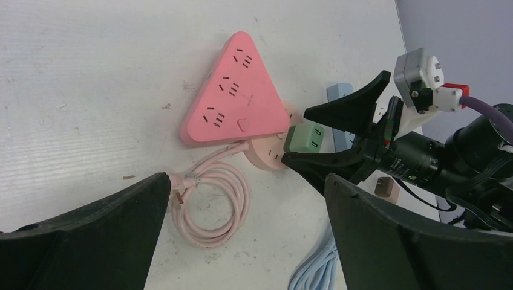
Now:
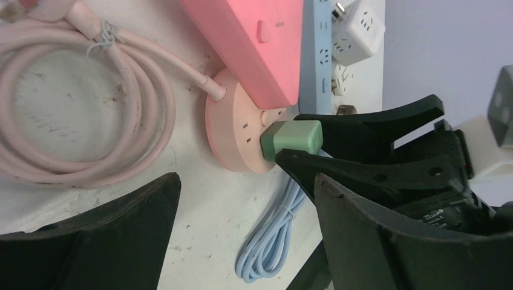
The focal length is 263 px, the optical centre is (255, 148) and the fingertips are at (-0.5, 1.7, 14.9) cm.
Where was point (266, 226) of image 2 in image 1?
[313, 259]
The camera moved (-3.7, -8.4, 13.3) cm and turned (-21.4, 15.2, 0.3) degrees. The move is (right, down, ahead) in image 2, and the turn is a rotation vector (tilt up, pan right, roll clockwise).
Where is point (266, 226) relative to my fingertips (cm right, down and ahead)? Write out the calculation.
Same point in image 1: (313, 259)
Lens distortion: small
Corrected for the turn = (313, 259) rotated by (21.4, -15.2, -0.3) degrees = (240, 153)
Shift in y = 153 - 226 = -73 px
Pixels from centre = 153 - 148 = 5 px
Depth = (focal length * move down - pixels from centre * move ahead) / shift = (263 * (-8.4) - 5 * 13.3) / (-73) = (-2209.2 - 66.5) / (-73) = -2275.7 / (-73) = 31.2 cm
Right of the camera ≈ 1.4 cm
Down from the camera ≈ 9.4 cm
From the fingertips = (right, down, depth) - fingertips = (1.4, 9.4, 31.2) - (-0.5, 1.7, 14.9) = (1.9, 7.7, 16.3) cm
Between the fingers? no
